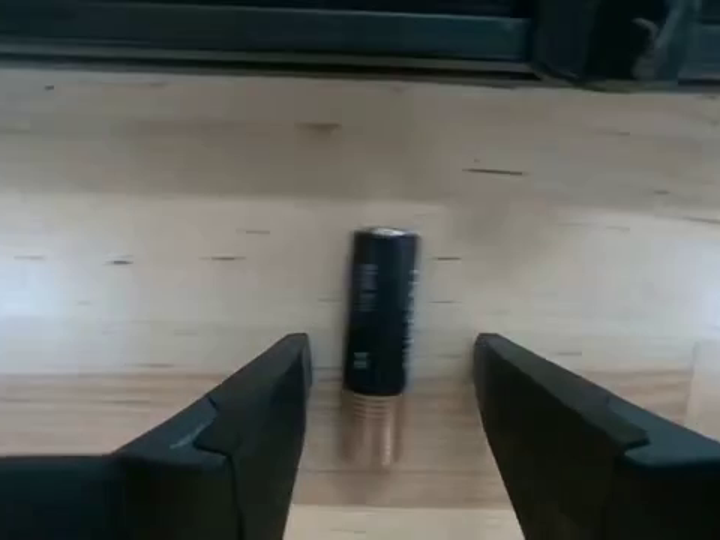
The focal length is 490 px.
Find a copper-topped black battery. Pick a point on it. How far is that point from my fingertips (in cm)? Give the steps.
Where the fingertips would meet: pixel (397, 355), depth ≈ 10.9 cm
Copper-topped black battery: pixel (383, 246), depth ≈ 9.5 cm
Ahead = object depth - fingertip depth = 9.5 - 10.9 = -1.4 cm
Right of the fingertips ≈ -0.4 cm
Down from the fingertips ≈ -2.3 cm
Distance = √(ahead² + right² + down²) = √((-1.4)² + (-0.4)² + (-2.3)²) = 2.7 cm
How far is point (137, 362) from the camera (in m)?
0.10
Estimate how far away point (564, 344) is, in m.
0.10
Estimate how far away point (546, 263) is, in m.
0.10
